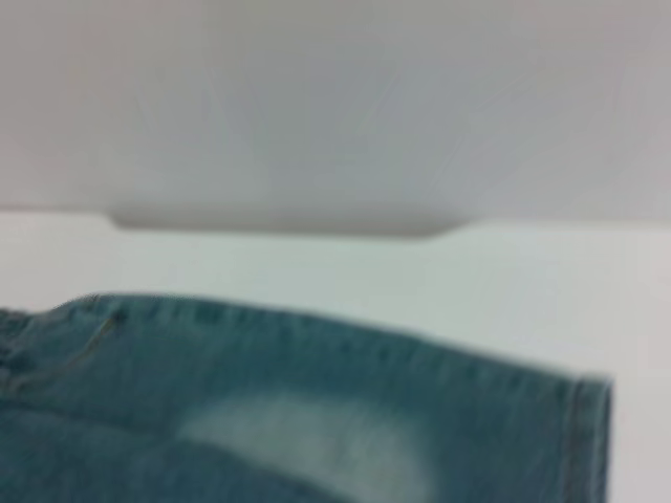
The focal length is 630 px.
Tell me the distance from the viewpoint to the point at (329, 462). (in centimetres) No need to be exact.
approx. 40 cm
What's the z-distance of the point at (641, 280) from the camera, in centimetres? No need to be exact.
approx. 46 cm
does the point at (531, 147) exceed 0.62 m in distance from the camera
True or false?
false
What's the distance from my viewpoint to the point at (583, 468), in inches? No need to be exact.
approx. 14 in
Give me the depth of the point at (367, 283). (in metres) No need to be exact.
approx. 0.52 m
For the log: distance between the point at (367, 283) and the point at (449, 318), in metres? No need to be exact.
approx. 0.08 m
